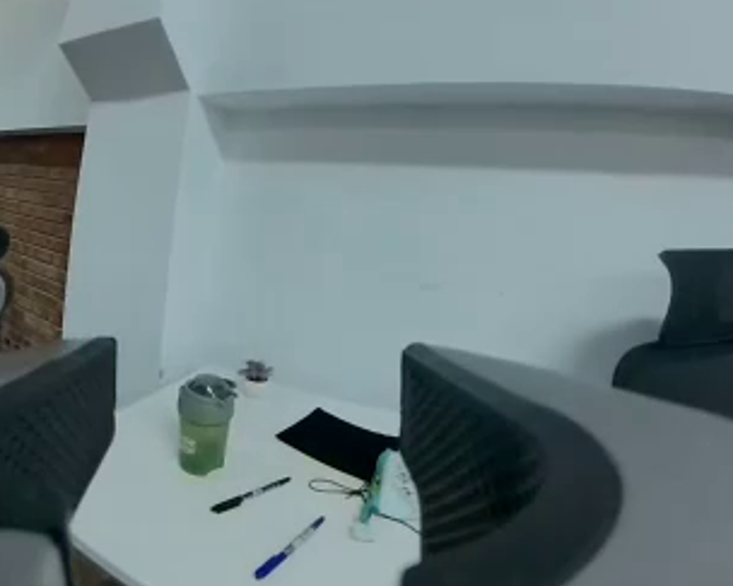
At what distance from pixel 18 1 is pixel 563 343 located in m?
2.551

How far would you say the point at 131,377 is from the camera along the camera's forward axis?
2.809 ft

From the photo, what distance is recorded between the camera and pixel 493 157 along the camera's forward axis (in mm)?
823

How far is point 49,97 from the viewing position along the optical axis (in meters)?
0.869

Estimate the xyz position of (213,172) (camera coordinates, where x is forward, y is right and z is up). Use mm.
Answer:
(887, -409, 313)

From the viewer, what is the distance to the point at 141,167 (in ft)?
2.530

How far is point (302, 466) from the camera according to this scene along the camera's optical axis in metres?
0.634

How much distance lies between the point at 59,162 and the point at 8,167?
0.447 meters

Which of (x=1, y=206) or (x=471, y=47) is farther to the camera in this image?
(x=1, y=206)

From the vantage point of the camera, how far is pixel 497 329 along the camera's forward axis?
2.917 feet

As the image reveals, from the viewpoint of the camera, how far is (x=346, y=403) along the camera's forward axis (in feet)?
2.916

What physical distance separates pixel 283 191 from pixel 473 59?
558mm

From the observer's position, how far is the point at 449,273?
0.883 metres

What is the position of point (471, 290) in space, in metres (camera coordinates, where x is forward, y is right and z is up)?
(0.883, 0.241, 0.000)

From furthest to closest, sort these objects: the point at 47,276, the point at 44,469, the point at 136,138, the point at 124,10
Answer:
1. the point at 47,276
2. the point at 136,138
3. the point at 124,10
4. the point at 44,469

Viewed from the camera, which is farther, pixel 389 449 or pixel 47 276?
pixel 47 276

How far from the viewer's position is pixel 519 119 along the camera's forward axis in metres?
0.797

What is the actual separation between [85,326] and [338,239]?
0.761 metres

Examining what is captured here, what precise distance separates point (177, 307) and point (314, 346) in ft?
1.182

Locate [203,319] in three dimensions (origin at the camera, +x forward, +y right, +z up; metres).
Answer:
(0.976, -0.442, -0.092)

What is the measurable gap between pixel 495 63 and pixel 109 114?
1.010 metres

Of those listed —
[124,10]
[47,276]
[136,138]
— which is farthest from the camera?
[47,276]

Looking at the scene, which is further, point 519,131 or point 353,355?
point 353,355
